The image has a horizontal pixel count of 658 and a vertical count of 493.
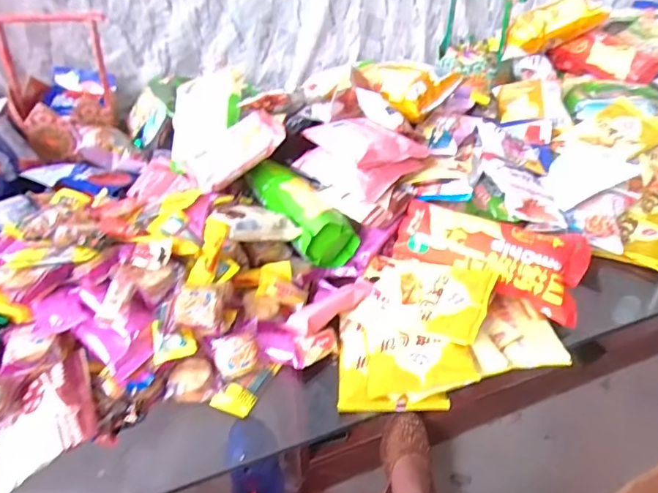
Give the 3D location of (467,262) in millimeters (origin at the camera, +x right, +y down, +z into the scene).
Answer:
(157, 19, 543)

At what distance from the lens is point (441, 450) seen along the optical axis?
93.0 centimetres

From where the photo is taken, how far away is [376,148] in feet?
1.885

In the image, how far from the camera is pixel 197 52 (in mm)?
986

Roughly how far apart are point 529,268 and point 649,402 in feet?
2.432

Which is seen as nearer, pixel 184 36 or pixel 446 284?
pixel 446 284

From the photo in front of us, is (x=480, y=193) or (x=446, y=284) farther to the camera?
(x=480, y=193)

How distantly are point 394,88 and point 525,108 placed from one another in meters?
0.266

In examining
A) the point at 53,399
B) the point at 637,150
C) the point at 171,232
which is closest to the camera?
the point at 53,399

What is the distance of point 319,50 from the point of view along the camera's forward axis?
3.435 feet

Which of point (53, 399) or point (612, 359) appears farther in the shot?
point (612, 359)

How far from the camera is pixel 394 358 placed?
1.569 ft

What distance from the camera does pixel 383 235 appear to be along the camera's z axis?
23.20 inches

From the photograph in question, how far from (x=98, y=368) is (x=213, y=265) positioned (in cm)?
14.2

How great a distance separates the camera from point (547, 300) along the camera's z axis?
0.517 metres

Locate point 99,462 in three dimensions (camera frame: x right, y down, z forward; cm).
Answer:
(-21.5, 20.3, 45.2)

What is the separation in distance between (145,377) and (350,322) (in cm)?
21.8

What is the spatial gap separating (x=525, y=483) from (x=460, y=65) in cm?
84.6

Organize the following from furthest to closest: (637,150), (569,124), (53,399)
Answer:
(569,124), (637,150), (53,399)

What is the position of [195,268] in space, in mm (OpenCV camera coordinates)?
(-134, 22, 488)

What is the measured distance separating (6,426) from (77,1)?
73.0 cm

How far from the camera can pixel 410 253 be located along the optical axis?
0.578 meters

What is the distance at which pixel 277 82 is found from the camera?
1.064 meters
